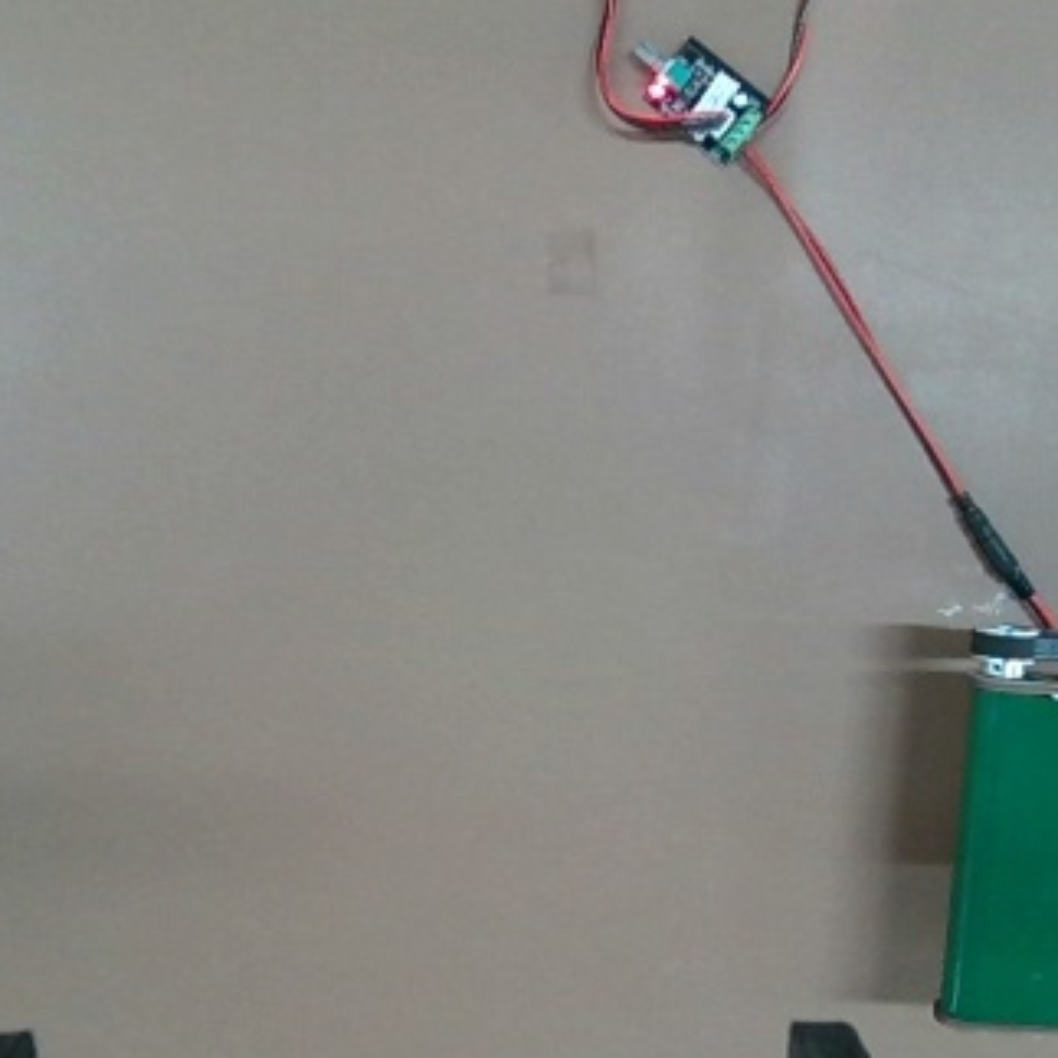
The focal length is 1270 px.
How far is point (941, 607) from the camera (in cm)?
60.8
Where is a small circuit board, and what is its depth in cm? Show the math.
Pixel: (692, 86)
Opposite edges: (642, 46), (752, 138)
Apparent size = √((752 − 642)² + (138 − 46)²) = 143 px
Physical size ≈ 6.6 cm
Depth = focal length × physical size / apparent size = 1270 × 6.6 / 143 = 58.6 cm
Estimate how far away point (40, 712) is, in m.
0.600
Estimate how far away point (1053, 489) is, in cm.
60.3
